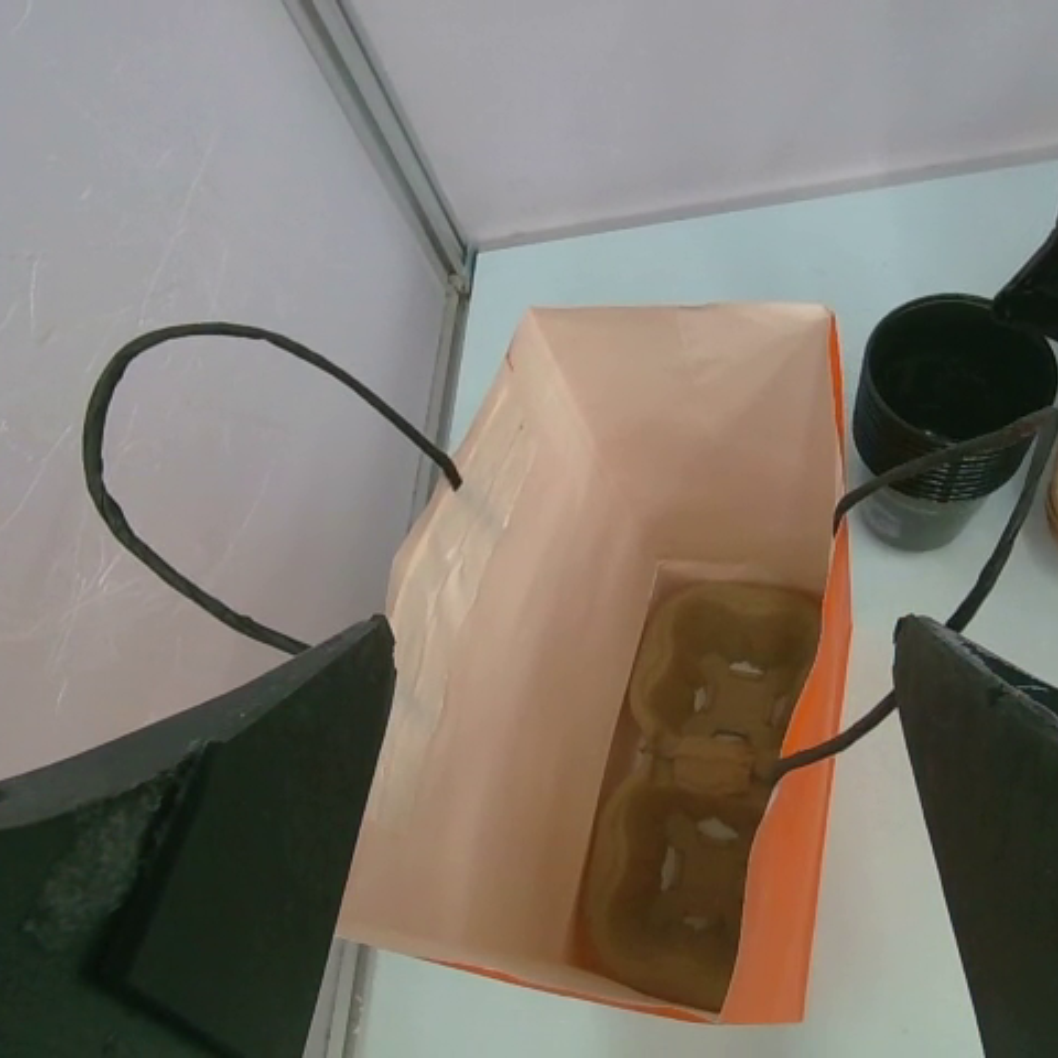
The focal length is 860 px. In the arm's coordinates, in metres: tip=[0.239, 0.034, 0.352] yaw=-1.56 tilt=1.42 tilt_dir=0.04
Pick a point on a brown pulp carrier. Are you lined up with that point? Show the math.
Brown pulp carrier: at (697, 794)
Going straight down, the gripper lands at: (794, 904)
Offset right in the picture ≈ -0.043 m
Offset up in the picture ≈ 0.052 m
Picture right, in the arm's axes = (cos(yaw), sin(yaw)) = (cos(-1.56), sin(-1.56)) = (0.011, -1.000)
Picture up, in the arm's axes = (-sin(yaw), cos(yaw)) = (1.000, 0.011)
Move = offset right × picture right + offset up × picture up = -0.043 × (0.011, -1.000) + 0.052 × (1.000, 0.011) = (0.052, 0.044) m
Target = tip + move = (0.239, 0.034) + (0.052, 0.044) = (0.291, 0.078) m
Length of the move = √(0.052² + 0.044²) = 0.068 m
Lined up (within 0.02 m)? 0.068 ≥ 0.02, so no
